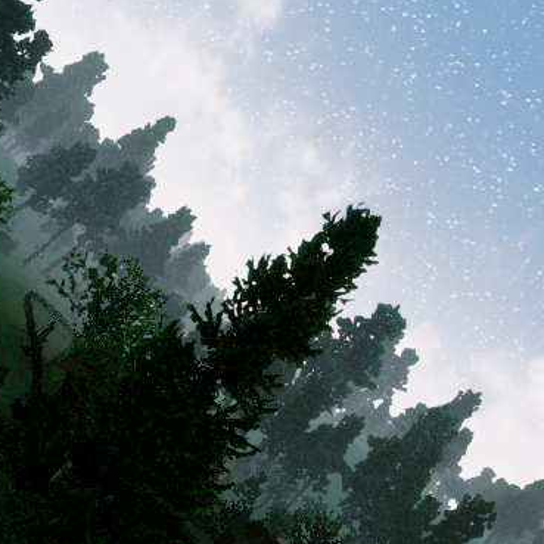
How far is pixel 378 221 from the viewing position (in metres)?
20.3

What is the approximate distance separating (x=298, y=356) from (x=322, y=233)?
5523 mm

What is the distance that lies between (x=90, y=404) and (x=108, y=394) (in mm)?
927

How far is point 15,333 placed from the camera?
5376 cm

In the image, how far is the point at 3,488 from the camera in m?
26.8

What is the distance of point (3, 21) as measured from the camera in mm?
75499

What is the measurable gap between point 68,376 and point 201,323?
414 inches

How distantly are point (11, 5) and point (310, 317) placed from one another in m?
82.0

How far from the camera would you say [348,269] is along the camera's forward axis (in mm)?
19913

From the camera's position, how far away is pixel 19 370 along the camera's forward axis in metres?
46.1

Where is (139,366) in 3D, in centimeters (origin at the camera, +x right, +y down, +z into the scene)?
(-540, 389, 1833)

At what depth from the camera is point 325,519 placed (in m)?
66.8

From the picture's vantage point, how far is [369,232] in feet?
67.6

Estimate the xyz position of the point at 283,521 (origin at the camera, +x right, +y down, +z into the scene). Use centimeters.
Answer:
(184, 4248, 7579)

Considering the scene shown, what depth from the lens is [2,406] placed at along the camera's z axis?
36.6 meters

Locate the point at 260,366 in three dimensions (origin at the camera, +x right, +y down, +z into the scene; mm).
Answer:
(-507, 3690, 17640)
